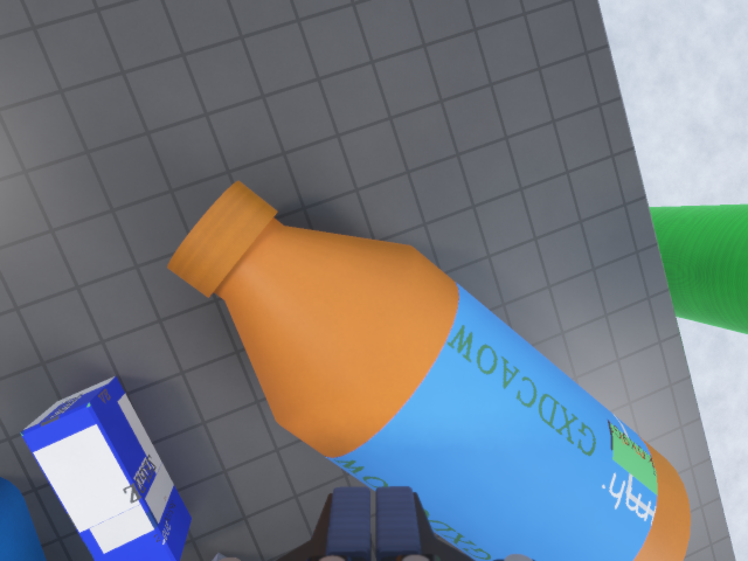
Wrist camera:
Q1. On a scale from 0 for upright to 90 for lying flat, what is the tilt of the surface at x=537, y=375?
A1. 40 degrees

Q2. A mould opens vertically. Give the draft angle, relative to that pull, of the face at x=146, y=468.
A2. 0 degrees

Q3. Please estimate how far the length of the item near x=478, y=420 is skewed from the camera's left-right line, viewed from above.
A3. 39 degrees

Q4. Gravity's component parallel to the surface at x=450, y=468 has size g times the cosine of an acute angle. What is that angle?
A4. 75 degrees

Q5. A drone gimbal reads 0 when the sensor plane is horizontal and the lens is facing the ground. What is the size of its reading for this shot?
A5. 12 degrees

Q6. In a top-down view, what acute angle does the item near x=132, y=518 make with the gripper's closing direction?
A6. 68 degrees

